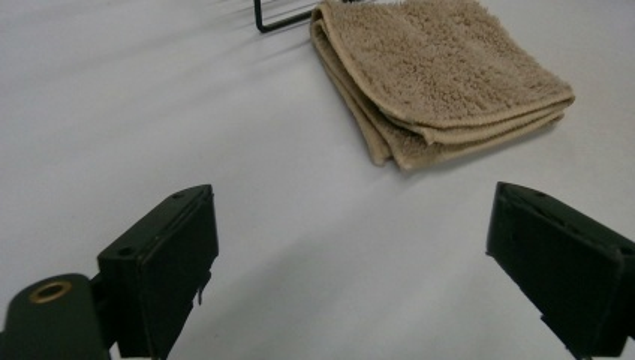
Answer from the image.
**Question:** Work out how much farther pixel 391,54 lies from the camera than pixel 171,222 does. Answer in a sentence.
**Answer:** The offset in depth of pixel 391,54 relative to pixel 171,222 is 0.129 m.

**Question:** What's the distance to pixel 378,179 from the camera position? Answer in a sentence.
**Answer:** Pixel 378,179 appears at a camera distance of 0.168 m.

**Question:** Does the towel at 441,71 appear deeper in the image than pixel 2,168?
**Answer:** yes

